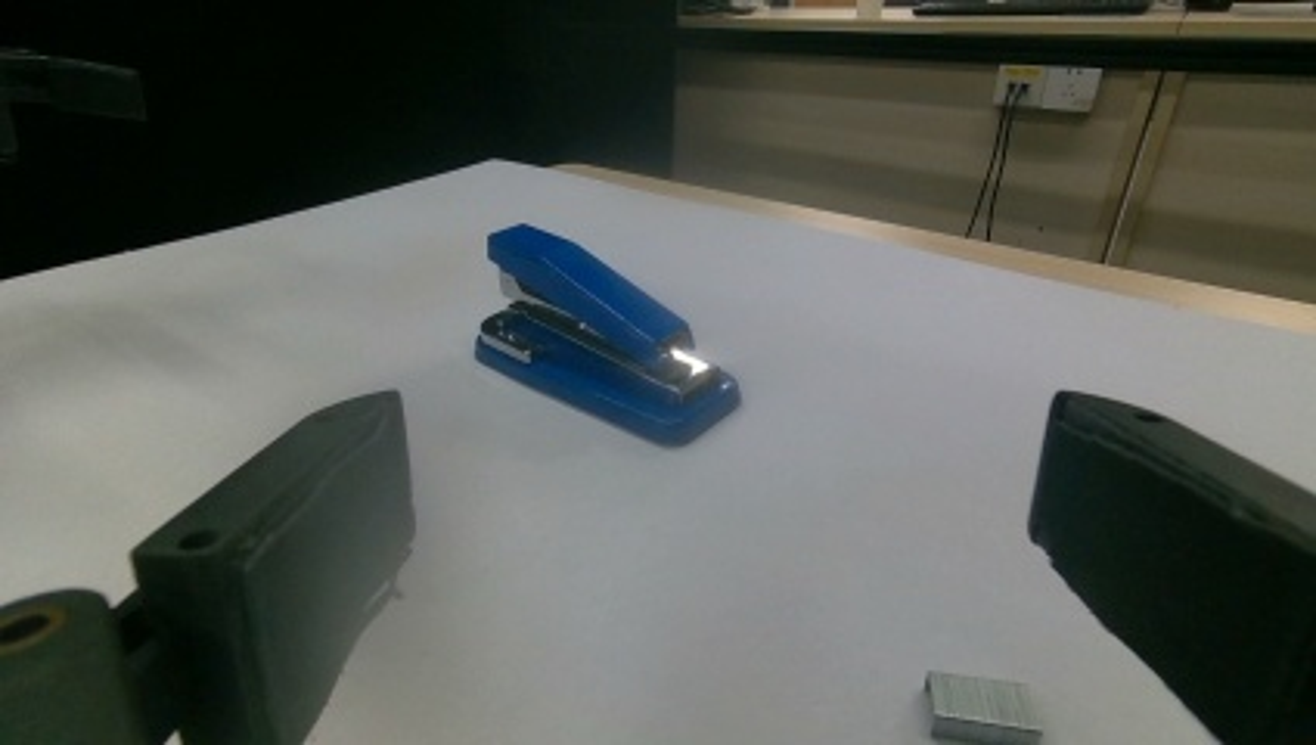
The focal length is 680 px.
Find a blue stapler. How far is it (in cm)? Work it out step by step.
Pixel: (588, 339)
Endpoints: (574, 403), (631, 282)
Apparent size = sqrt((631 - 574)^2 + (403 - 282)^2) = 134 px
Physical size ≈ 5.7 cm
Depth = focal length * physical size / apparent size = 680 * 5.7 / 134 = 28.9 cm
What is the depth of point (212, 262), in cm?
46.5
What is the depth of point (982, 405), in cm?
28.4
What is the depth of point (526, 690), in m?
0.18
